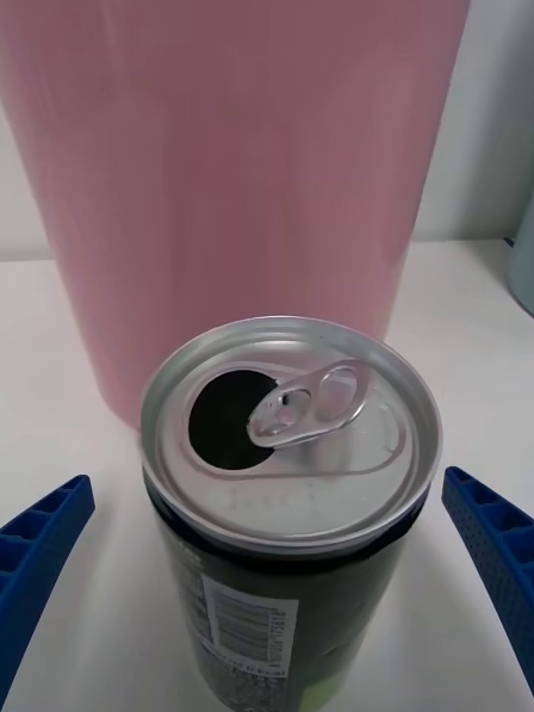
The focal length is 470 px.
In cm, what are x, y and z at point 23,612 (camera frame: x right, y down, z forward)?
(-5.5, 5.8, 10.5)

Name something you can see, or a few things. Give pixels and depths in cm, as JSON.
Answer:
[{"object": "can", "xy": [286, 506], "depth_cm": 7.1}, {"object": "pink bin", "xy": [225, 149], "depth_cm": 11.6}]

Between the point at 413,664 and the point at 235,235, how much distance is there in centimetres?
13.9

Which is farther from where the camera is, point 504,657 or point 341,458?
point 504,657

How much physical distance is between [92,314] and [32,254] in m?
0.192

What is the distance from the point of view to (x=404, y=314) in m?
0.283

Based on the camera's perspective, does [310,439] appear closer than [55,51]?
Yes

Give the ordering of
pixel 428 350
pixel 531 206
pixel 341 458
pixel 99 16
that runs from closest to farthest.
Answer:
pixel 341 458 < pixel 99 16 < pixel 428 350 < pixel 531 206

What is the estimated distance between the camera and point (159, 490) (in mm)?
72

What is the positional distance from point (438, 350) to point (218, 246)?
167 mm

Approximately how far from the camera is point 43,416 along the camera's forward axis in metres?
0.221

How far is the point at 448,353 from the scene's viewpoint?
0.256 meters

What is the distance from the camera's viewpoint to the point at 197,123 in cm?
11.2

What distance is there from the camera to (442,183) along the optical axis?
325 mm

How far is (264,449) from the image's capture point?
0.081 metres

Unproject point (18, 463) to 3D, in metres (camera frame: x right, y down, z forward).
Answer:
(-0.106, 0.046, 0.200)

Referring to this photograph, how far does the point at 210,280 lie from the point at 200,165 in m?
0.035

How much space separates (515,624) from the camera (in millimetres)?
101
